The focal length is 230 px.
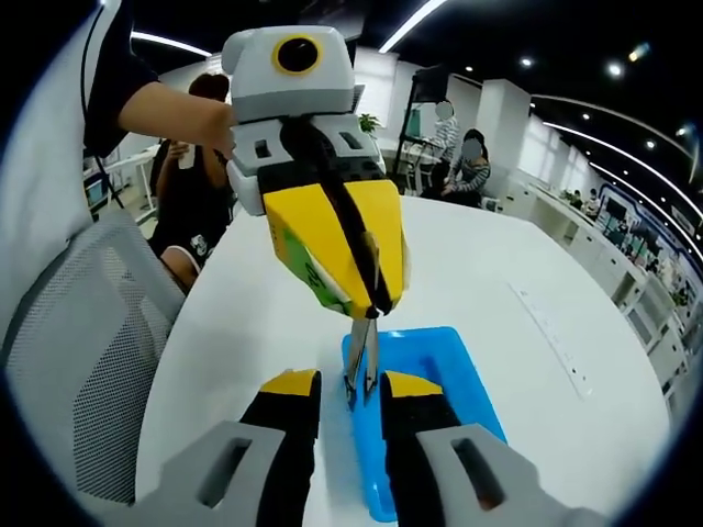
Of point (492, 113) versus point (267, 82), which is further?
point (492, 113)

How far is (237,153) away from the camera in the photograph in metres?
0.09

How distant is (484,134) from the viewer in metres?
3.09

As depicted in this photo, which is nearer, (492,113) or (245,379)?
(245,379)

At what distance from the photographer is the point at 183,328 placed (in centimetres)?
22.3

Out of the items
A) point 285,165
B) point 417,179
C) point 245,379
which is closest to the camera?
point 285,165

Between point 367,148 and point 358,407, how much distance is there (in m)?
0.17

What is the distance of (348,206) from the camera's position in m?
0.08

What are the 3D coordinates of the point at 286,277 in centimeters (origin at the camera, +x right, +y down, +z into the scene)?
(-9.9, 1.4, 33.1)

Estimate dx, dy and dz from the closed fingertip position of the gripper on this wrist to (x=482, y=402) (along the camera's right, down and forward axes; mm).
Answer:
(112, 59, 32)

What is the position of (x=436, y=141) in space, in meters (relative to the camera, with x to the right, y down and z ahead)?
(0.728, -1.107, 1.717)

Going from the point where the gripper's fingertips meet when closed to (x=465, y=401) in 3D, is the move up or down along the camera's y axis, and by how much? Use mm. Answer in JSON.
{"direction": "down", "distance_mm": 68}

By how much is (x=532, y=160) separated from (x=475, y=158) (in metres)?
3.55

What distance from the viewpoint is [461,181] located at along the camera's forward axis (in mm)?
1853

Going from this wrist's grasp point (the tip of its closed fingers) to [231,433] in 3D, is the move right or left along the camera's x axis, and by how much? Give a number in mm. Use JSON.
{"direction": "left", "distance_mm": 42}

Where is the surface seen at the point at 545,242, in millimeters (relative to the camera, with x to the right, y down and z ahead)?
(762, -101, 682)

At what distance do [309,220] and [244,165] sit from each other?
0.05 m

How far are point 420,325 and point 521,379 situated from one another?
0.555 ft

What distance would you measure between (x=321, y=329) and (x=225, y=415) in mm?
148

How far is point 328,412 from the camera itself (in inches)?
7.31

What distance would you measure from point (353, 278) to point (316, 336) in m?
0.21

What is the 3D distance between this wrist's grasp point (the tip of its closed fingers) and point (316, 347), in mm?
130

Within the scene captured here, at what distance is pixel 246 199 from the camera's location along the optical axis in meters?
0.09

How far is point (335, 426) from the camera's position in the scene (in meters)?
0.17

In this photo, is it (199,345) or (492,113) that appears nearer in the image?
(199,345)

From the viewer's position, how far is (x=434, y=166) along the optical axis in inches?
80.96

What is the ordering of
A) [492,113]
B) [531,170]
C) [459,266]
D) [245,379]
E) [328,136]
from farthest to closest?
[531,170] → [492,113] → [459,266] → [245,379] → [328,136]
